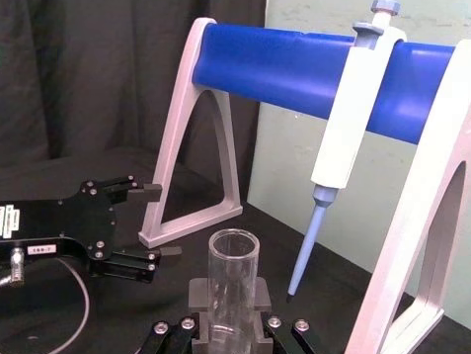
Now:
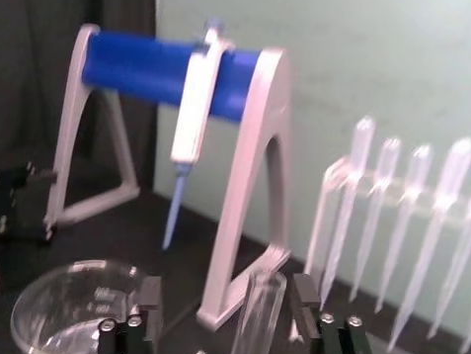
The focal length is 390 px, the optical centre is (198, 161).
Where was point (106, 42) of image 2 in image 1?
[224, 36]
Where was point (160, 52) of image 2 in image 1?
[298, 47]
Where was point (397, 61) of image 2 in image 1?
out of view
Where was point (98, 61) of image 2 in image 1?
[214, 58]
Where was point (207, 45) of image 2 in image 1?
[378, 35]
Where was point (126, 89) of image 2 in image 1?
[248, 92]
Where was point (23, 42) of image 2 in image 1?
[126, 40]
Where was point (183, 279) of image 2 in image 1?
hidden
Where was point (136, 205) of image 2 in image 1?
[239, 225]
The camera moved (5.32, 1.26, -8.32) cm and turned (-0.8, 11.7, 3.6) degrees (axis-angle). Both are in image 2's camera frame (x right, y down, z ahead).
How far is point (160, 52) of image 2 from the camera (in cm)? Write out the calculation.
Match in image 1: (298, 47)
Lens distortion: small
Without the rotation = (298, 47) rotated by (0.8, -11.7, -3.6) degrees = (209, 41)
Parallax in x = 209 - 160 = 49 px
Pixels from centre = 209 - 198 = 11 px
Depth = (focal length * move right - pixels from centre * move ahead) / parallax = (390 * 5.32 - 11 * (-8.32)) / 49 = (2074.8 - (-91.52)) / 49 = 2166.32 / 49 = 44.2 cm
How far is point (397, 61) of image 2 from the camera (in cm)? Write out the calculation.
Match in image 1: out of view, so can't triangulate
Depth by eye: about 65.7 cm
